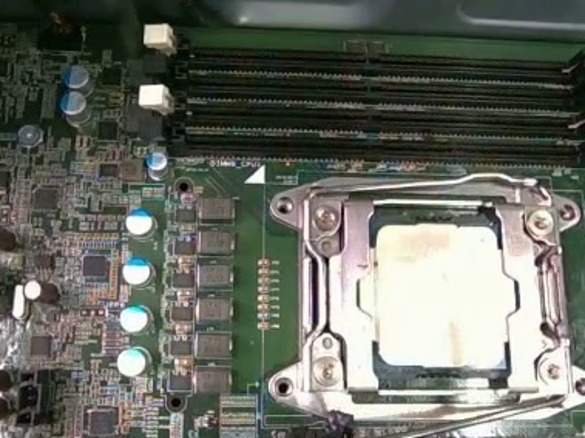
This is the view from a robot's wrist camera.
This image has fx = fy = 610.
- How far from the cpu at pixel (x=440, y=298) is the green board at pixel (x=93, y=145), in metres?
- Estimated: 0.120 m.
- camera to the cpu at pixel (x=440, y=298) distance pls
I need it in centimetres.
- Looks like 18.8 cm.
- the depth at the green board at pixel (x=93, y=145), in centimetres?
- It's 19.9 cm away.
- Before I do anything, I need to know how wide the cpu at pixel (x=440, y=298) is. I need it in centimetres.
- 4.5 cm, roughly.
